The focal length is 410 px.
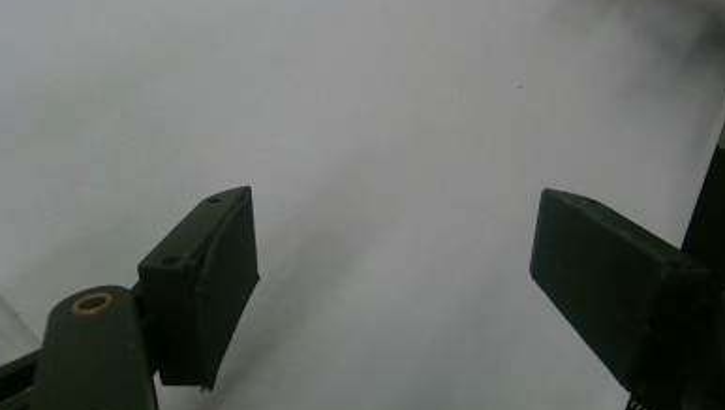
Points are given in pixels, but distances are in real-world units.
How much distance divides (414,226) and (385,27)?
0.344 feet

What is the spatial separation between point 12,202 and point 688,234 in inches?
11.57

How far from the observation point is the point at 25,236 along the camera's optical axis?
0.126 meters

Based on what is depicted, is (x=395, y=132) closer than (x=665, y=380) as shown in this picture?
No

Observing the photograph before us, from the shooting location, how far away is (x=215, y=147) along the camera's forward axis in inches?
6.11

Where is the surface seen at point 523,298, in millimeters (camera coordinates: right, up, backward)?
(66, -39, -170)

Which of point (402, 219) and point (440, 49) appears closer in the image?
point (402, 219)

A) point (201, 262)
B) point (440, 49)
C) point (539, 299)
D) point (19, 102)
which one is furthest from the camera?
point (440, 49)

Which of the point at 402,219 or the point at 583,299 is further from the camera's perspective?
the point at 402,219

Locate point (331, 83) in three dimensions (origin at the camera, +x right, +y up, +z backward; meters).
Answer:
(-0.014, 0.054, -0.182)

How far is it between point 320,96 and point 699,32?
0.291m

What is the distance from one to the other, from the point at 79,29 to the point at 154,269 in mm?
143

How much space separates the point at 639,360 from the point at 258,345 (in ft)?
0.346

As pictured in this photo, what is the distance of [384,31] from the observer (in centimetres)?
20.3

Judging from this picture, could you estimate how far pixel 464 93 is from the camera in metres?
0.204

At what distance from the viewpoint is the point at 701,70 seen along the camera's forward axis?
0.275m

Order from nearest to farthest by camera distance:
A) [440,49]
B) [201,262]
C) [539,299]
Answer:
[201,262] < [539,299] < [440,49]

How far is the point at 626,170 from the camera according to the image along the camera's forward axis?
0.712 feet

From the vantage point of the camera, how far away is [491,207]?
0.182m

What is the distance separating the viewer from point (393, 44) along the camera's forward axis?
20.2 centimetres

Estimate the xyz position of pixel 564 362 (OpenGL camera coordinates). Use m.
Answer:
(0.081, -0.063, -0.164)

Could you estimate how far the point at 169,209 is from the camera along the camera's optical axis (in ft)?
0.465

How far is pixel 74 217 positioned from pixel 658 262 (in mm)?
159
